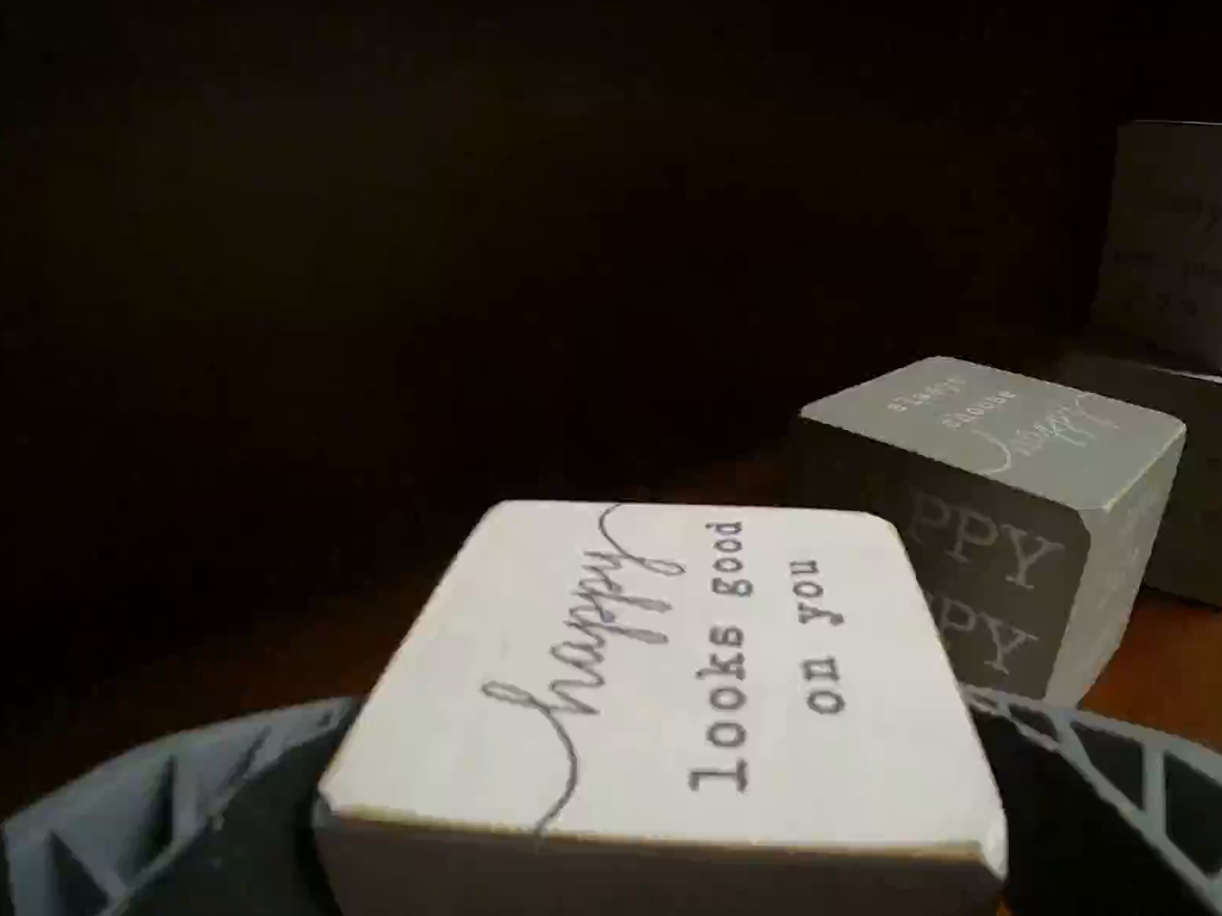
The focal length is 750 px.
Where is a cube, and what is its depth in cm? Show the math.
Position in the image: (663, 821)
Edges: (316, 805), (1005, 837)
Apparent span = sqrt((1005 - 316)^2 + (837 - 805)^2) = 690 px
Actual span ≈ 7.1 cm
Distance from the camera = focal length * actual span / apparent span = 750 * 7.1 / 690 = 7.7 cm
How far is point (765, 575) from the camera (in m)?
0.115
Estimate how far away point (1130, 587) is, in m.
0.196
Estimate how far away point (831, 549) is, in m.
0.123
